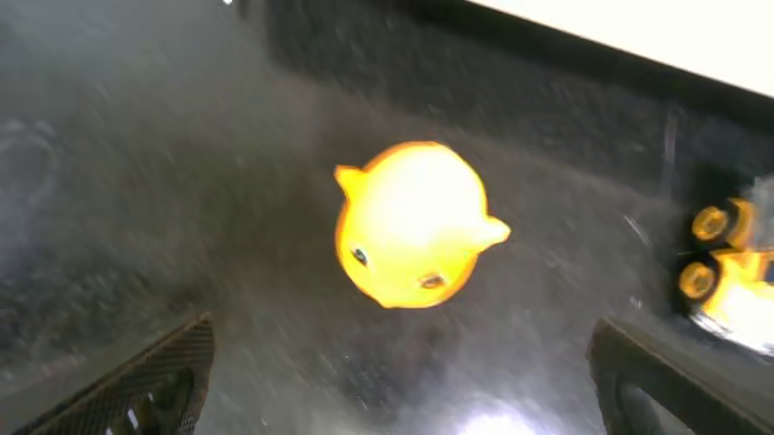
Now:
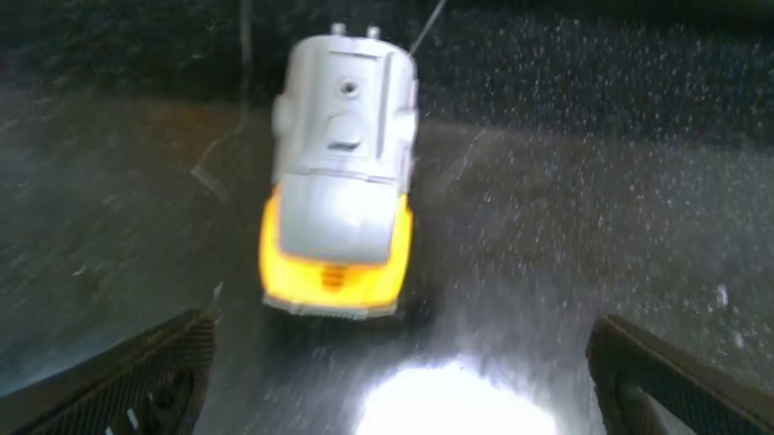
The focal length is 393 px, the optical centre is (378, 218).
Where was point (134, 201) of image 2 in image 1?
[590, 229]
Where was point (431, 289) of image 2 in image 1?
out of view
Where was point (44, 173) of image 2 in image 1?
[537, 196]
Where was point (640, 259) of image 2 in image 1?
out of view
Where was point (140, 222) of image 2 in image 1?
[593, 244]
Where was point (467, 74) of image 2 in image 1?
out of view
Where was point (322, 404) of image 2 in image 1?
hidden
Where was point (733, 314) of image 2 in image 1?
out of view
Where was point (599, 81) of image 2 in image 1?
out of view
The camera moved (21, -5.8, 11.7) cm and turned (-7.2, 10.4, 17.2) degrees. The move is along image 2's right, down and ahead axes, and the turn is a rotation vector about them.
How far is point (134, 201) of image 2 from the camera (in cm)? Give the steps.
Match in image 1: (590, 229)
Lens distortion: small
With the camera's turn undone = (590, 229) rotated by (7.2, -10.4, -17.2) degrees = (495, 132)
Disparity in x = 495 - 134 = 361 px
Pixels from centre = 495 - 378 = 117 px
Depth = (focal length * move right - pixels from centre * move ahead) / disparity = (393 * 21 - 117 * 11.7) / 361 = (8253 - 1368.9) / 361 = 6884.1 / 361 = 19.1 cm
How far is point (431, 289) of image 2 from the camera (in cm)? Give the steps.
Match in image 1: out of view, so can't triangulate
Estimated depth ~ 19.7 cm
